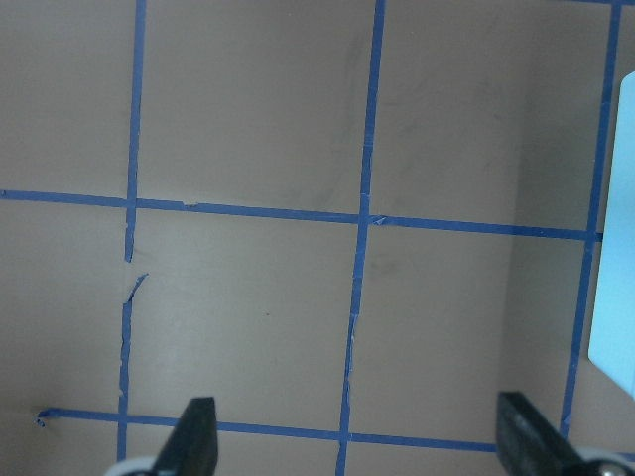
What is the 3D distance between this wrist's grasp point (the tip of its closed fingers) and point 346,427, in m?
0.38

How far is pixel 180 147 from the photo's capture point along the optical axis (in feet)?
1.58

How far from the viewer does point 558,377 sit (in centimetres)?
49.9

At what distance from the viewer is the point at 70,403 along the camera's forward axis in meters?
0.51

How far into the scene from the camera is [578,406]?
502 millimetres

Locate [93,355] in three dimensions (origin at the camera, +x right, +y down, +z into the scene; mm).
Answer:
(-254, 134, 506)

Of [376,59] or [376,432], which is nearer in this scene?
[376,59]

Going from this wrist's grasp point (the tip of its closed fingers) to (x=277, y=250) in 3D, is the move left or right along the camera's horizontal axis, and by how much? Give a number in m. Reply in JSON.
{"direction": "left", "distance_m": 0.060}

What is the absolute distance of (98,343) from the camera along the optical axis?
0.51 meters

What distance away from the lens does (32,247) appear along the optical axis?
496 mm

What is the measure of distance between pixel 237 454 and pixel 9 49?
50.0 cm

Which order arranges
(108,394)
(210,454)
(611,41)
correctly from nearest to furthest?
(210,454)
(611,41)
(108,394)

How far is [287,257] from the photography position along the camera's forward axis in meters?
0.49

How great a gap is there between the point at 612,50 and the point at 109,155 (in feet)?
1.75

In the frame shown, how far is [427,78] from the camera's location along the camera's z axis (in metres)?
0.47

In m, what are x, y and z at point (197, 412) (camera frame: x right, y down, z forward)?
(-0.036, 0.051, 0.133)

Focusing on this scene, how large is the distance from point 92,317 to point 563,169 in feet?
1.73

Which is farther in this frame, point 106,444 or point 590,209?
point 106,444

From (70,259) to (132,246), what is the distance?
70 mm

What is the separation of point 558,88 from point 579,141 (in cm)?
5.9

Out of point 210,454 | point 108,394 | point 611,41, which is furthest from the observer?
point 108,394

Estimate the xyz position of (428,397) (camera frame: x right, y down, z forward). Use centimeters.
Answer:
(11.5, 17.8, 50.4)

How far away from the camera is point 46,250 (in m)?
0.50

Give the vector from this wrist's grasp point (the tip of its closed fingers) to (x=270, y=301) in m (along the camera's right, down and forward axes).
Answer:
(-0.068, 0.013, 0.337)

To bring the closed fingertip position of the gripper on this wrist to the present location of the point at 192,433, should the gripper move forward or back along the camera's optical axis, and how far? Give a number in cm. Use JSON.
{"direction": "back", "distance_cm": 3.9}

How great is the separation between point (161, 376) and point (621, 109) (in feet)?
1.84

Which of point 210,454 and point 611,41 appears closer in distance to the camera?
point 210,454
